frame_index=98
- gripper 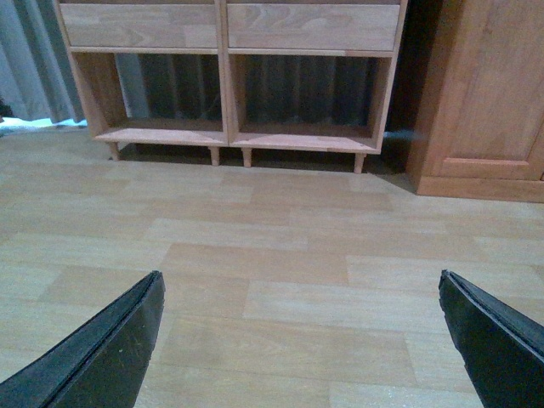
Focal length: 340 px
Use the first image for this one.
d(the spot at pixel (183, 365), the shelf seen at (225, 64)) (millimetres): 966
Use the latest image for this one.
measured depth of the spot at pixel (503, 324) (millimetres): 76
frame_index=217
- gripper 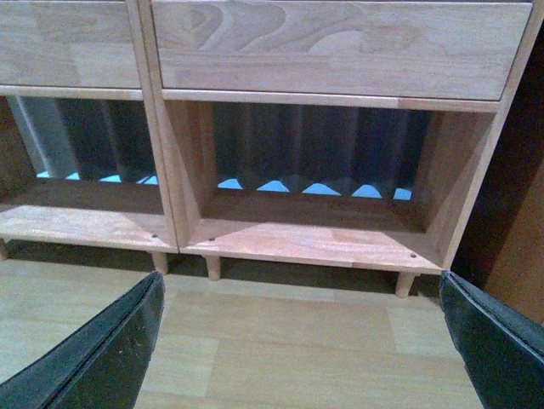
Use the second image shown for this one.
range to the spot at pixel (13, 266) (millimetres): 839
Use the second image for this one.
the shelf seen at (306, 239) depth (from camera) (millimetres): 807
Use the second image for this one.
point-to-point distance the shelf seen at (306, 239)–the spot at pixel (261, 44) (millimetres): 449
